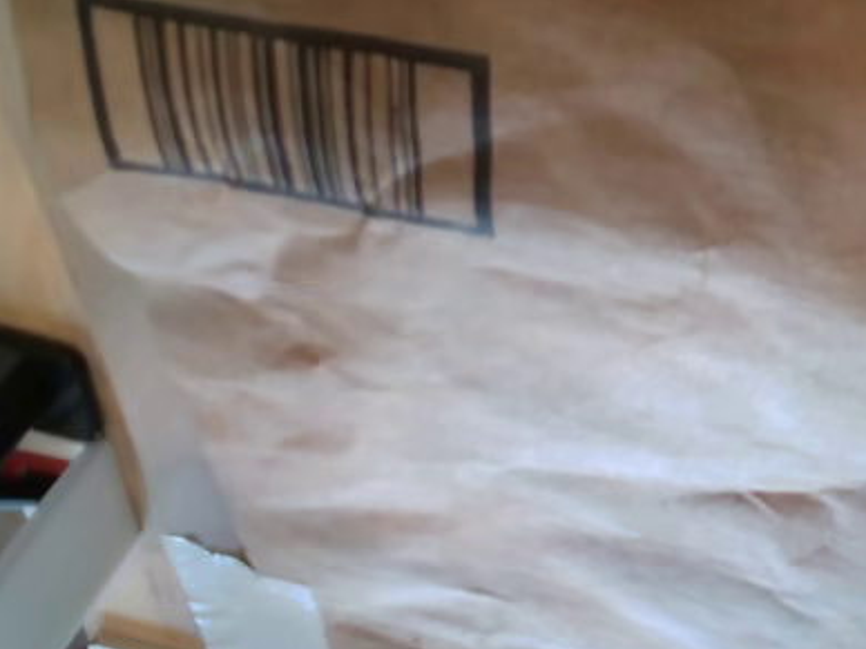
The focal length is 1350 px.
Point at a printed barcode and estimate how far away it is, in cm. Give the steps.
Position in the image: (349, 121)
Edge pixels: (91, 79), (489, 146)
Span in pixels = √((489 − 91)² + (146 − 79)²) = 404 px
True span ≈ 7.5 cm
Depth = focal length × true span ÷ span in pixels = 1350 × 7.5 ÷ 404 = 25.1 cm
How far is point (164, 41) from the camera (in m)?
0.234
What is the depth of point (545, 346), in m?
0.271
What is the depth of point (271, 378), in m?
0.311
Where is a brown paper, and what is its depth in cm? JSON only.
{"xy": [681, 306], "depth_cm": 24.7}
